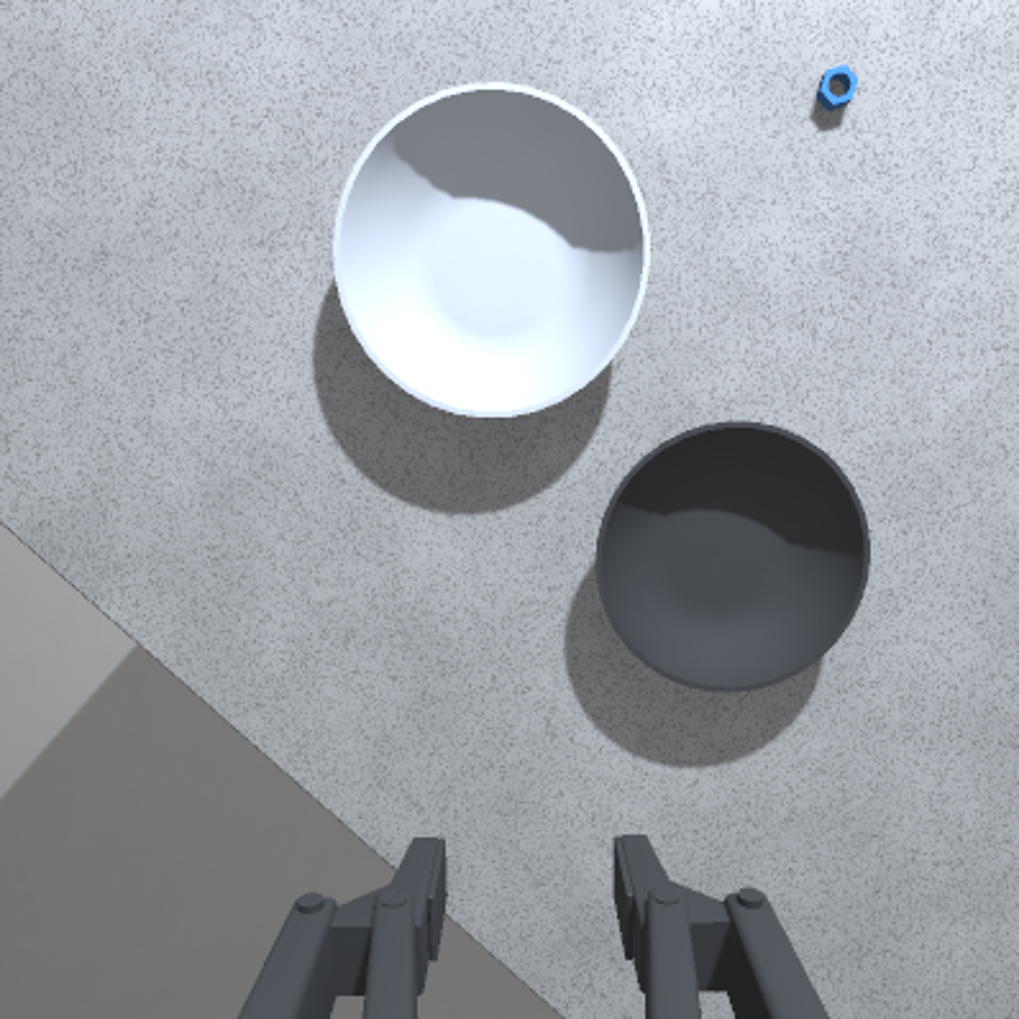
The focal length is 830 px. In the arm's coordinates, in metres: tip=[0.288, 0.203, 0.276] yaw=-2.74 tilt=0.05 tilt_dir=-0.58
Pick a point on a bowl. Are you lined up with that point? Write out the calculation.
Bowl: at (733, 556)
Going straight down, the gripper lands at: (542, 616)
Error right in the image ≈ 0.103 m
Error up in the image ≈ 0.032 m
Image right, in the arm's axes = (cos(yaw), sin(yaw)) = (cos(-2.74), sin(-2.74)) = (-0.920, -0.391)
Image up, in the arm's axes = (-sin(yaw), cos(yaw)) = (0.391, -0.920)
Move = error right × image right + error up × image up = 0.103 × (-0.920, -0.391) + 0.032 × (0.391, -0.920) = (-0.082, -0.070) m
Goal = tip + move = (0.288, 0.203) + (-0.082, -0.070) = (0.206, 0.133) m
Distance to move = √((-0.082)² + (-0.070)²) = 0.108 m
Lined up (within 0.02 m)? 0.108 ≥ 0.02, so no
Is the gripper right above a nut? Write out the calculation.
Nut: at (846, 80)
Going straight down, the gripper lands at: (542, 616)
Error right in the image ≈ 0.149 m
Error up in the image ≈ 0.266 m
Image right, in the arm's axes = (cos(yaw), sin(yaw)) = (cos(-2.74), sin(-2.74)) = (-0.920, -0.391)
Image up, in the arm's axes = (-sin(yaw), cos(yaw)) = (0.391, -0.920)
Move = error right × image right + error up × image up = 0.149 × (-0.920, -0.391) + 0.266 × (0.391, -0.920) = (-0.033, -0.303) m
Goal = tip + move = (0.288, 0.203) + (-0.033, -0.303) = (0.255, -0.100) m
Distance to move = √((-0.033)² + (-0.303)²) = 0.305 m
Lined up (within 0.02 m)? 0.305 ≥ 0.02, so no
